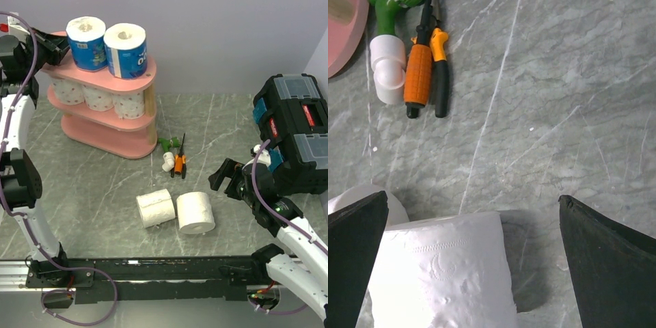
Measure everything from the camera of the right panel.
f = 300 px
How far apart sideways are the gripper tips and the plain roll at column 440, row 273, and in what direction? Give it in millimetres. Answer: 23 millimetres to the left
